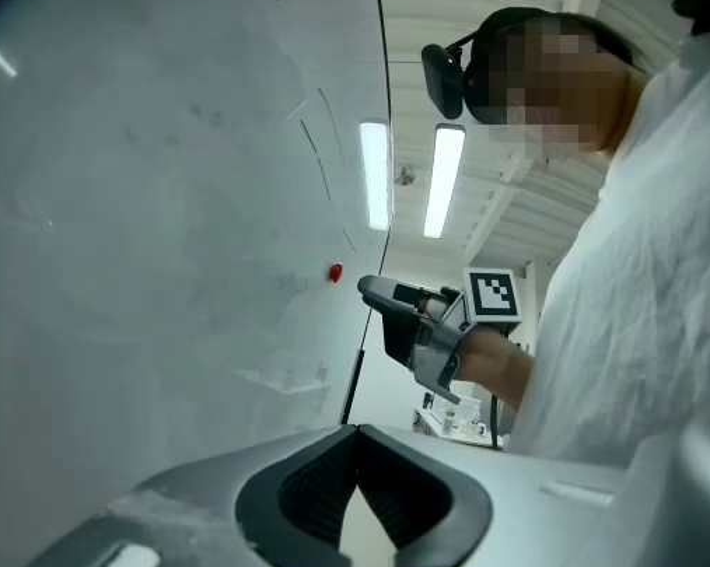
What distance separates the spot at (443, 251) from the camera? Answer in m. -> 2.94
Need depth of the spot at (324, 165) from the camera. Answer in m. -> 0.20
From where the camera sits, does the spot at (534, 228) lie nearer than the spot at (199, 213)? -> nope
